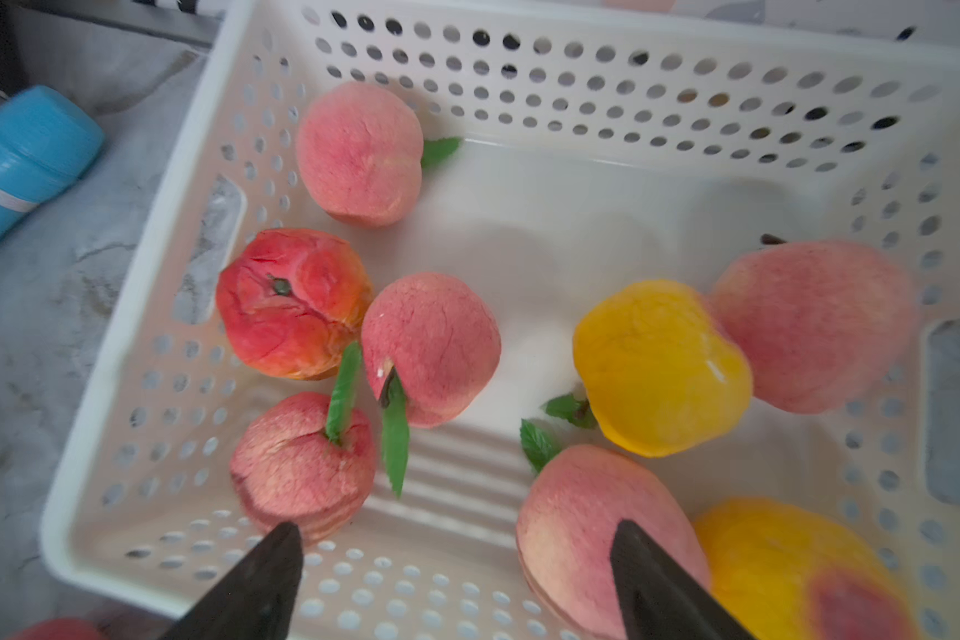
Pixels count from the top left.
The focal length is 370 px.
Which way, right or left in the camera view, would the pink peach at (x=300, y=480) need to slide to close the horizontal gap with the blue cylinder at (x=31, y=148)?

Left.

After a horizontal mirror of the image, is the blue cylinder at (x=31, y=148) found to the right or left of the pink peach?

Right.

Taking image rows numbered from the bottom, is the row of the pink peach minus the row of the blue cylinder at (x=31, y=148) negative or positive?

Negative.

